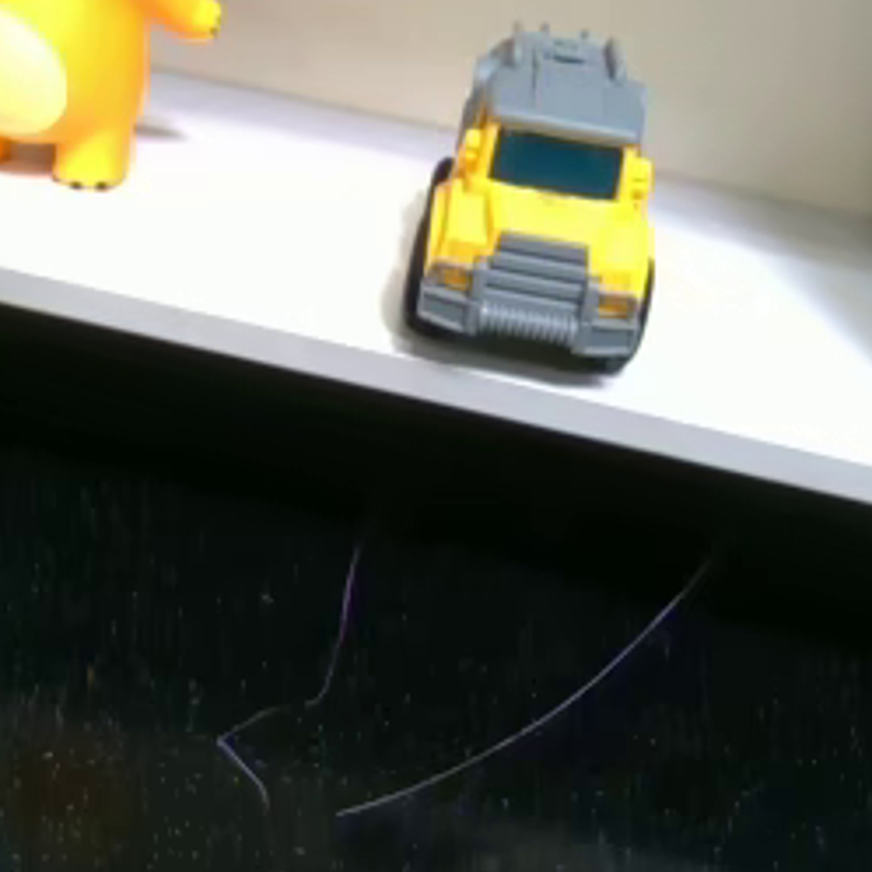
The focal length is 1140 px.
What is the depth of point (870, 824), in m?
0.320
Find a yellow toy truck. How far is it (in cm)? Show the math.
Position in the image: (537, 246)
Endpoints: (439, 172), (645, 213)
Span in the image = √((645 - 439)² + (213 - 172)²) = 210 px
Physical span ≈ 5.3 cm
Depth = focal length × physical span / span in the image = 1140 × 5.3 / 210 = 28.8 cm
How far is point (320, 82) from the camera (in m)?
0.456
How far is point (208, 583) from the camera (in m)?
0.364
